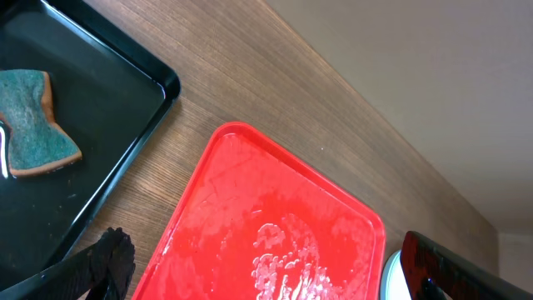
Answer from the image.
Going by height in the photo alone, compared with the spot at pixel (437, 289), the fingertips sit higher.
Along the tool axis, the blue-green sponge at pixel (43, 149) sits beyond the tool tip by 14.6 centimeters.
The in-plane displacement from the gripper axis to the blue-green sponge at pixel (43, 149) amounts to 20.1 centimeters to the left and 3.3 centimeters down.
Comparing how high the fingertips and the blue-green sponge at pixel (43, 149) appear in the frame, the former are lower.
